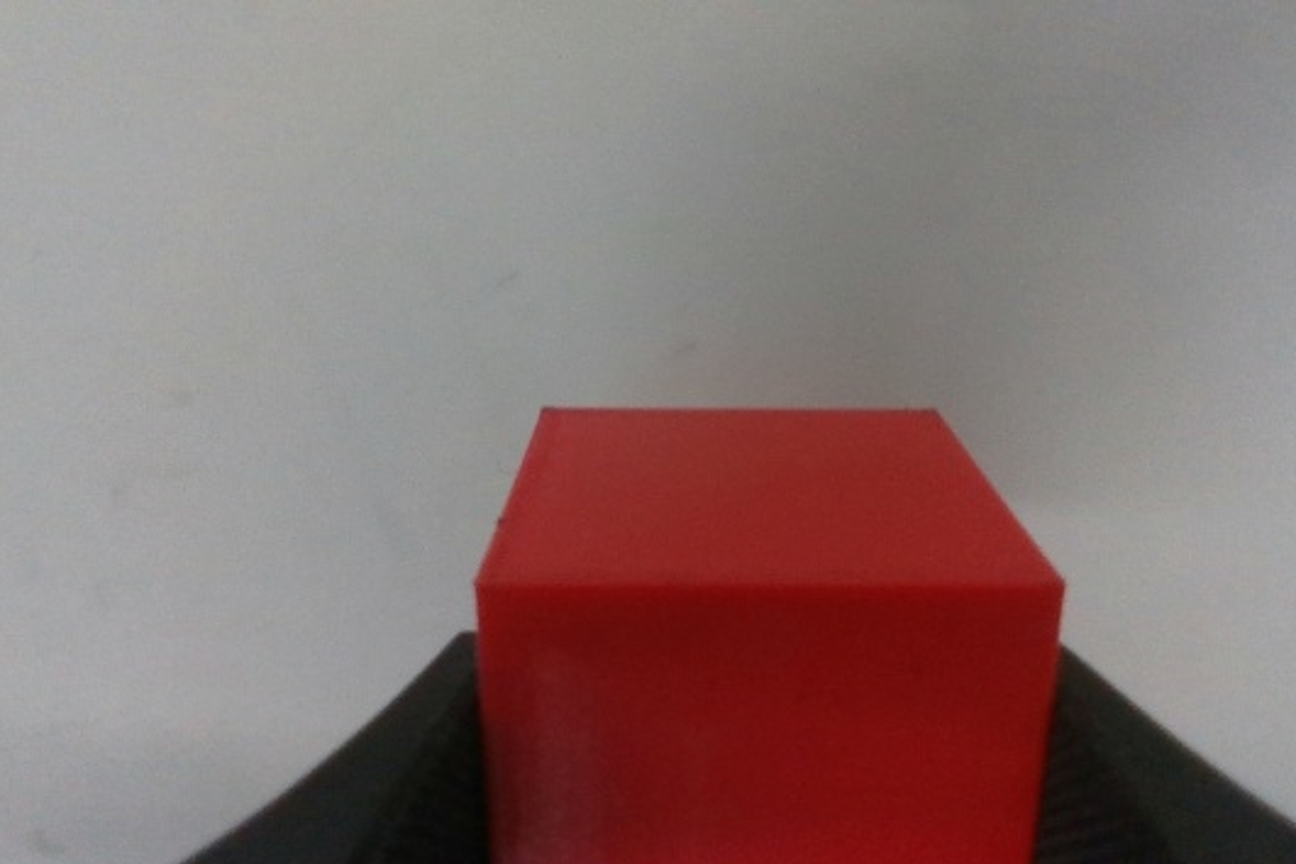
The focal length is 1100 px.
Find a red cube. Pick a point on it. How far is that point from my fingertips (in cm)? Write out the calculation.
Where the fingertips would meet: pixel (740, 742), depth ≈ 11.9 cm
Red cube: pixel (772, 586), depth ≈ 9.9 cm
Ahead = object depth − fingertip depth = 9.9 − 11.9 = -2.0 cm
Right of the fingertips ≈ 0.2 cm
Down from the fingertips ≈ -1.9 cm
Straight-line distance = √(ahead² + right² + down²) = √((-2.0)² + 0.2² + (-1.9)²) = 2.8 cm
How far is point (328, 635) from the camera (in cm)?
18.1
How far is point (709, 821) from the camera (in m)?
0.10
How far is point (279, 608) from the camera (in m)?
0.18
